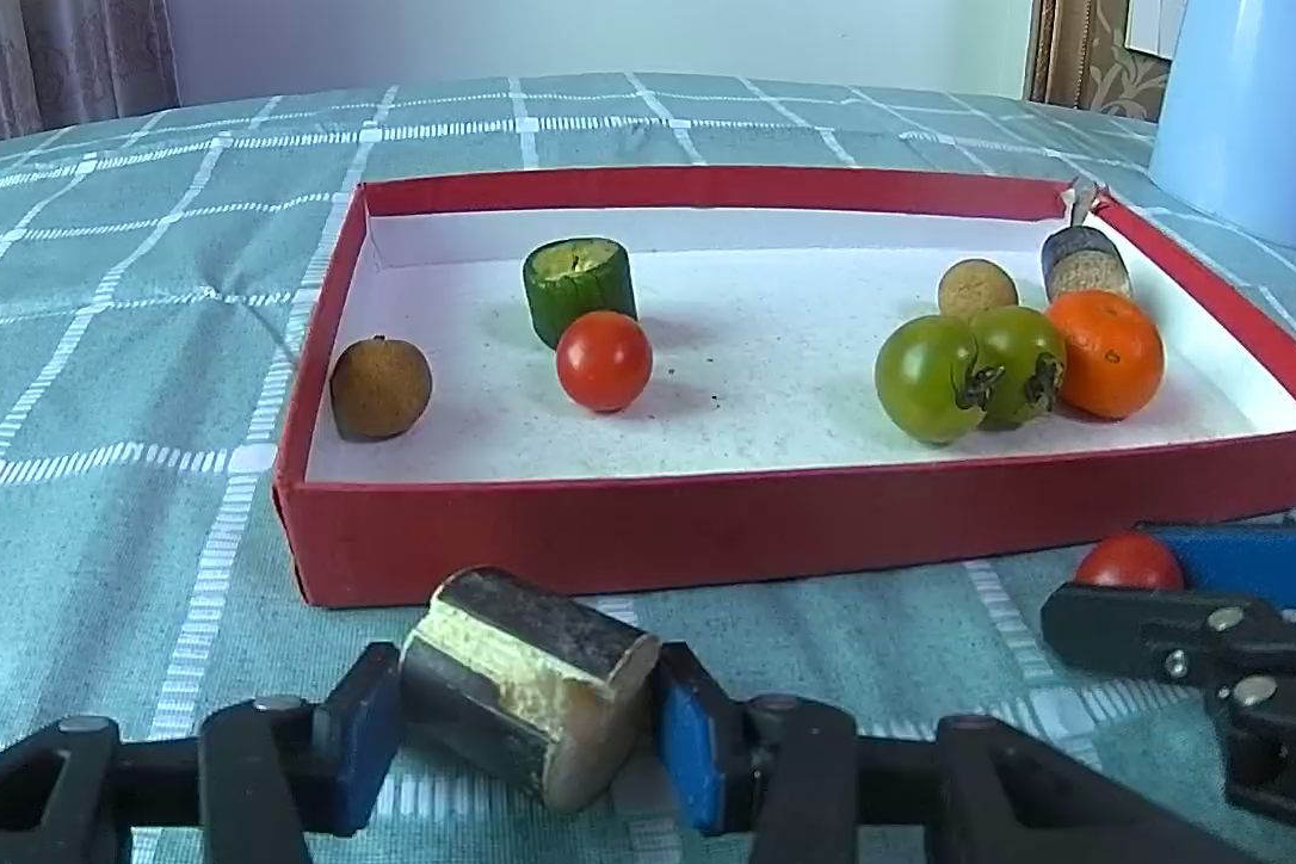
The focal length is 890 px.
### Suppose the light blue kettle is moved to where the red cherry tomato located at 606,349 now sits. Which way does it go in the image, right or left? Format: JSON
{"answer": "left"}

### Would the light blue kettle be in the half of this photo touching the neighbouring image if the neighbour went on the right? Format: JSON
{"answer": "yes"}

